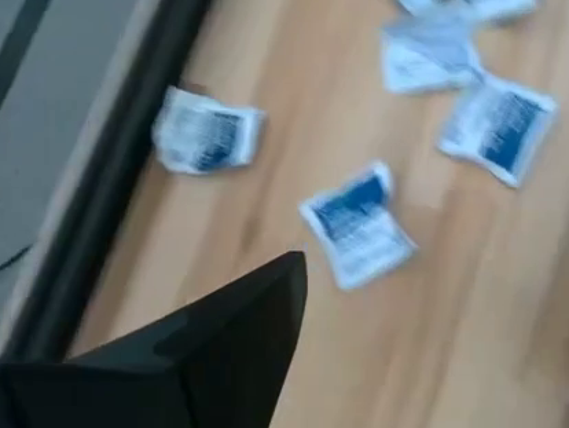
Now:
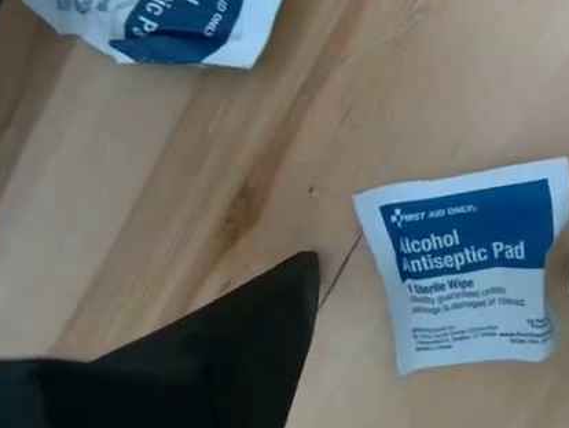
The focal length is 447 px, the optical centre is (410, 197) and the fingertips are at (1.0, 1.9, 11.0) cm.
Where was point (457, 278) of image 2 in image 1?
[355, 231]
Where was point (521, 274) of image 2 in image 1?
[381, 218]
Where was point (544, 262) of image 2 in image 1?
[387, 209]
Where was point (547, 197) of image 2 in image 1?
[377, 178]
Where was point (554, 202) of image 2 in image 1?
[383, 180]
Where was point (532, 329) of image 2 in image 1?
[394, 242]
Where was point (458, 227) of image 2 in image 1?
[348, 206]
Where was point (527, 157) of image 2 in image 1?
[370, 168]
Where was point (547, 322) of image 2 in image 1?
[400, 237]
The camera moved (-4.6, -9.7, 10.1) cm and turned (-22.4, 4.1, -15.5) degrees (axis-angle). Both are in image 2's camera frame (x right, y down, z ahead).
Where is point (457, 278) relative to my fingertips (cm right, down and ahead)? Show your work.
In image 1: (355, 231)
Lens distortion: small
Corrected for the turn = (355, 231) rotated by (22.4, -4.1, 15.5) degrees = (335, 31)
Disparity in y = 31 − 278 = -247 px
Pixels from centre = 31 − 197 = -166 px
Depth = (focal length × move down − pixels from centre × move ahead) / disparity = (447 × (-9.7) − (-166) × 10.1) / (-247) = (-4335.9 − (-1676.6)) / (-247) = -2659.3 / (-247) = 10.8 cm
Right of the camera = (x − centre x) × depth / focal length = (457 − 410) × 10.8 / 447 = 1.1 cm
Down from the camera = (y − centre y) × depth / focal length = (278 − 197) × 10.8 / 447 = 2.0 cm
Offset = (right, down, depth) − fingertips = (1.1, 2.0, 10.8) − (1.0, 1.9, 11.0) = (0.1, 0.1, -0.2) cm
If I closed now, would that point be between the fingertips? yes
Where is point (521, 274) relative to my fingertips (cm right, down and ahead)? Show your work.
In image 1: (381, 218)
Lens distortion: small
Corrected for the turn = (381, 218) rotated by (22.4, -4.1, 15.5) degrees = (366, 24)
Disparity in y = 24 − 274 = -250 px
Pixels from centre = 24 − 197 = -173 px
Depth = (focal length × move down − pixels from centre × move ahead) / disparity = (447 × (-9.7) − (-173) × 10.1) / (-250) = (-4335.9 − (-1747.3)) / (-250) = -2588.6 / (-250) = 10.4 cm
Right of the camera = (x − centre x) × depth / focal length = (521 − 410) × 10.4 / 447 = 2.6 cm
Down from the camera = (y − centre y) × depth / focal length = (274 − 197) × 10.4 / 447 = 1.8 cm
Offset = (right, down, depth) − fingertips = (2.6, 1.8, 10.4) − (1.0, 1.9, 11.0) = (1.6, -0.1, -0.6) cm
If I closed now, would that point be between the fingertips? yes
